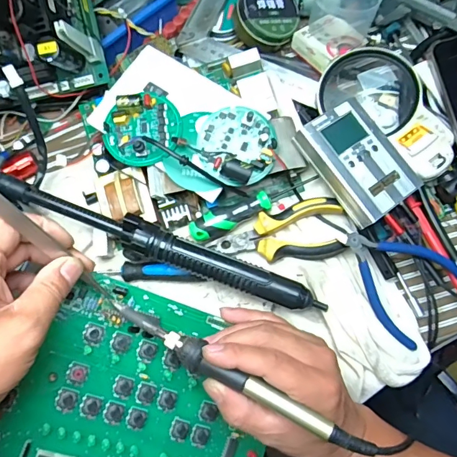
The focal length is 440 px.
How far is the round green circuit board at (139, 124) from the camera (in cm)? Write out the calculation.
Opposite edges: (103, 129), (181, 129)
Physical size across the view ≈ 7.0 cm
Size in the image = 181 - 103 = 78 px
Depth = focal length · physical size / size in the image = 440 · 7.0 / 78 = 39.5 cm
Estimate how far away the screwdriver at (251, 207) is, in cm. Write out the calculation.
Opposite edges: (196, 241), (316, 175)
Physical size across the view ≈ 12.6 cm
Size in the image = √((316 - 196)² + (241 - 175)²) = 137 px
Depth = focal length · physical size / size in the image = 440 · 12.6 / 137 = 40.5 cm
